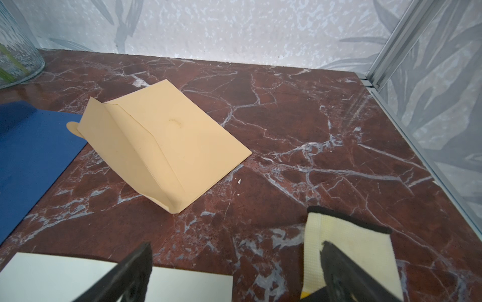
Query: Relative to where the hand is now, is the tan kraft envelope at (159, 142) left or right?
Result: left
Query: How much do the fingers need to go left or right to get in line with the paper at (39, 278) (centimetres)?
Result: left by 15.7 centimetres
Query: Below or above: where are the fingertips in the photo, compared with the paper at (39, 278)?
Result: above
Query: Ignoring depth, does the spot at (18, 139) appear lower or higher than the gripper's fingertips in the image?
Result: higher
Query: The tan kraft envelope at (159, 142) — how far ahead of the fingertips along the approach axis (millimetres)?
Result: 142 millimetres
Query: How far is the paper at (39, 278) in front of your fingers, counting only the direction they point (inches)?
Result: 0.6 inches
